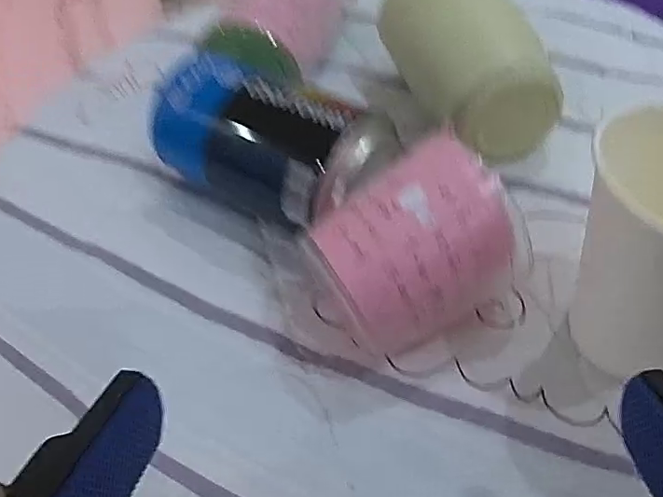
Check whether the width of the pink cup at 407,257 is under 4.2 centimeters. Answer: No
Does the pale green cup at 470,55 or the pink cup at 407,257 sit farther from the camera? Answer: The pale green cup
